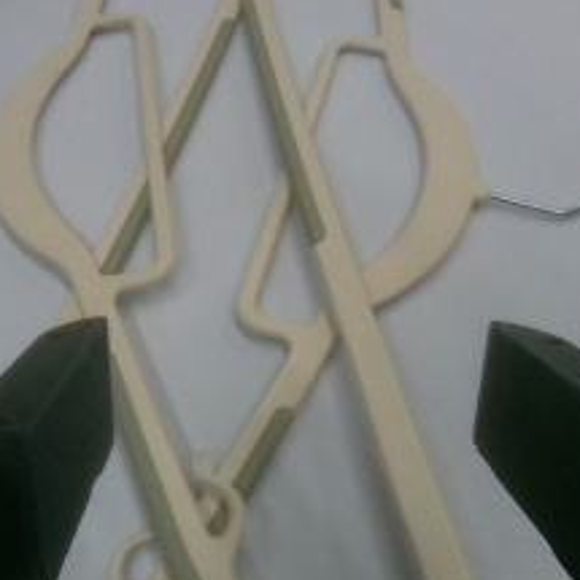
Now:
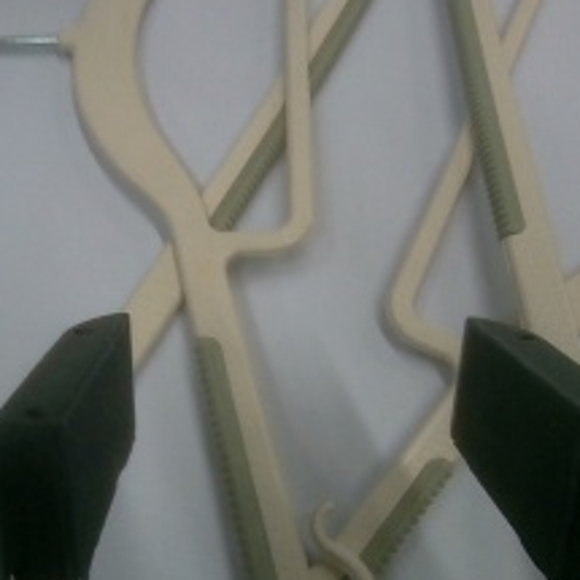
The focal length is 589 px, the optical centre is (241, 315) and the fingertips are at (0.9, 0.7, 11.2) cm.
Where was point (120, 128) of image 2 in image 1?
[26, 214]
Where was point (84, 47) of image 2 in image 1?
out of view
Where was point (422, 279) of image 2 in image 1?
[261, 285]
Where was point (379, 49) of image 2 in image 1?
[215, 127]
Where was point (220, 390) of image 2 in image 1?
[118, 388]
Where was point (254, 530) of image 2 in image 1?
[151, 479]
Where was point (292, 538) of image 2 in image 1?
[180, 481]
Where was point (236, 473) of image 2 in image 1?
[133, 441]
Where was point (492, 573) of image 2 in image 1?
[332, 482]
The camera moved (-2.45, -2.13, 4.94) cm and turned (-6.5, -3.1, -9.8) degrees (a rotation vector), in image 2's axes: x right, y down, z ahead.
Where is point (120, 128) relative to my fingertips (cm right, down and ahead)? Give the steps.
In image 1: (26, 214)
Lens distortion: small
With the camera's turn undone = (26, 214) rotated by (6.5, 3.1, 9.8) degrees = (82, 113)
Disparity in x = 82 - 120 = -38 px
Pixels from centre = 82 - 241 = -159 px
Depth = (focal length * move right - pixels from centre * move ahead) / disparity = (589 * (-2.45) - (-159) * 4.94) / (-38) = (-1443.05 - (-785.46)) / (-38) = -657.59 / (-38) = 17.3 cm
Right of the camera = (x - centre x) * depth / focal length = (120 - 241) * 17.3 / 589 = -3.6 cm
Down from the camera = (y - centre y) * depth / focal length = (128 - 315) * 17.3 / 589 = -5.5 cm
Offset = (right, down, depth) - fingertips = (-3.6, -5.5, 17.3) - (0.9, 0.7, 11.2) = (-4.5, -6.2, 6.1) cm
Between the fingers? no
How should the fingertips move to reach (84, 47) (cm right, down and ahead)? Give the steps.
In image 1: out of view, so can't triangulate
Estimated depth ≈ 18.2 cm
Right of the camera = (x - centre x) * depth / focal length = (84 - 241) * 18.2 / 589 = -4.9 cm
Down from the camera = (y - centre y) * depth / focal length = (47 - 315) * 18.2 / 589 = -8.3 cm
Offset = (right, down, depth) - fingertips = (-4.9, -8.3, 18.2) - (0.9, 0.7, 11.2) = (-5.8, -9.0, 7.0) cm
Between the fingers? no
